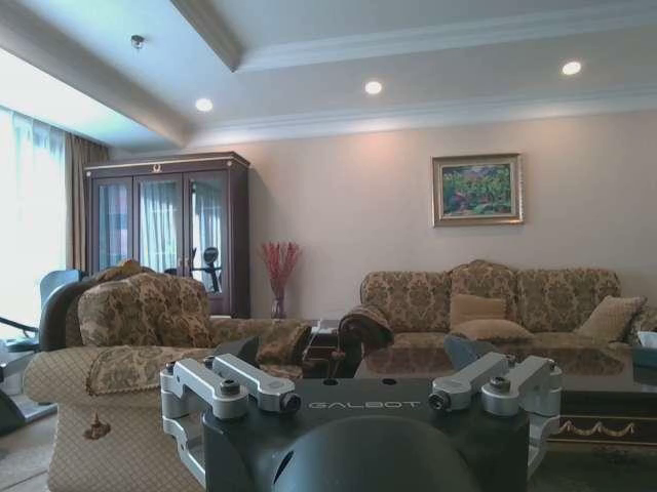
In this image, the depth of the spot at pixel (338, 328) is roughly 2.95m.
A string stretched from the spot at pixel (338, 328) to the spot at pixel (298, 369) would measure 0.75m.
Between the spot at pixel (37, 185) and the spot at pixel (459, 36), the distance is 3.76m.
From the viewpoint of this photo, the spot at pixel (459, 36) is 2.78m away.
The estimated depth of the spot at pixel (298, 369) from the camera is 2.25m.
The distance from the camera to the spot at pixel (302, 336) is 2.45m.
